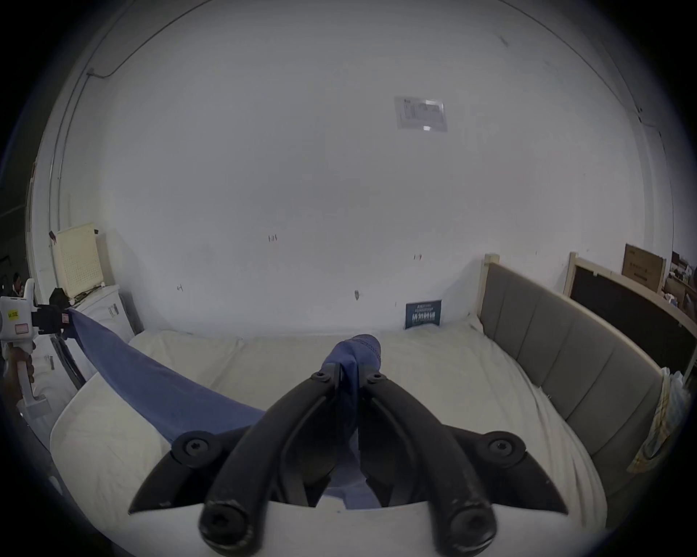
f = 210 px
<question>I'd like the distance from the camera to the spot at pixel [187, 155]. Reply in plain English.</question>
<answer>Estimated at 0.691 m.</answer>
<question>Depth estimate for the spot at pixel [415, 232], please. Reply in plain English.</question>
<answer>Depth: 0.818 m.</answer>
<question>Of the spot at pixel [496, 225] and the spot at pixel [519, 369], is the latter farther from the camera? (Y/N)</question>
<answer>N</answer>
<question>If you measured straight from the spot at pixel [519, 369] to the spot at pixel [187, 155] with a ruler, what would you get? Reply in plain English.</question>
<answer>The distance is about 1.661 m.</answer>
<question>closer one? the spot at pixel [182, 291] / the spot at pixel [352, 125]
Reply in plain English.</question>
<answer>That's the spot at pixel [352, 125].</answer>
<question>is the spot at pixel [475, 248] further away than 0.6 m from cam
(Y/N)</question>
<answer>Y</answer>
